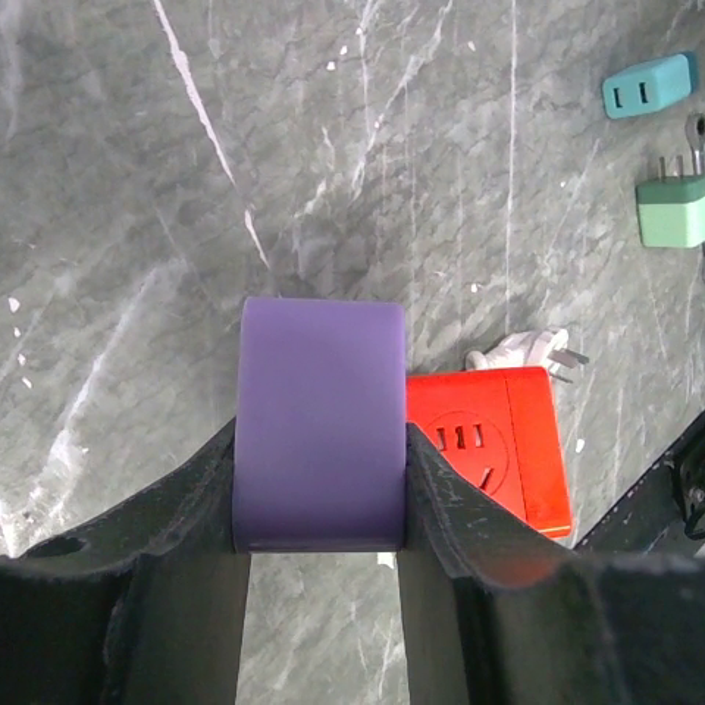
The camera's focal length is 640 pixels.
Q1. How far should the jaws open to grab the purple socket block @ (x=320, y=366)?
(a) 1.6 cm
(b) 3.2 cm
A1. (b)

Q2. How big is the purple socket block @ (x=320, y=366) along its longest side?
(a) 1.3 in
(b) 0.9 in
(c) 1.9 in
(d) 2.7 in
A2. (c)

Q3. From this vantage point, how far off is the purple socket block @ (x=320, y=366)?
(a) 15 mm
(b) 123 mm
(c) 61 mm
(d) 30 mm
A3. (b)

